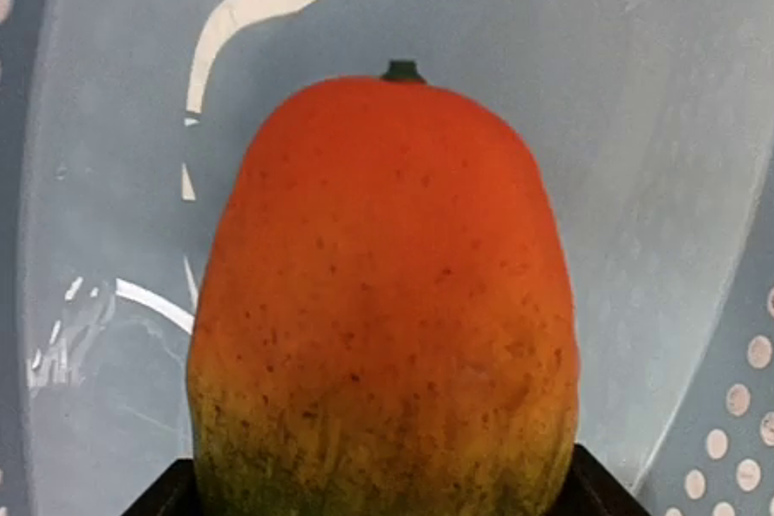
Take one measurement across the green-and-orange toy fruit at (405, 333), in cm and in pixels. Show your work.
Physical size ~ 5.3 cm
Edges: (195, 333), (573, 333)
Size in pixels = 573 - 195 = 378 px
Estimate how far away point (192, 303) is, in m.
0.135
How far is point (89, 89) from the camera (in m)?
0.123
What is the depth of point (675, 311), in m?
0.147
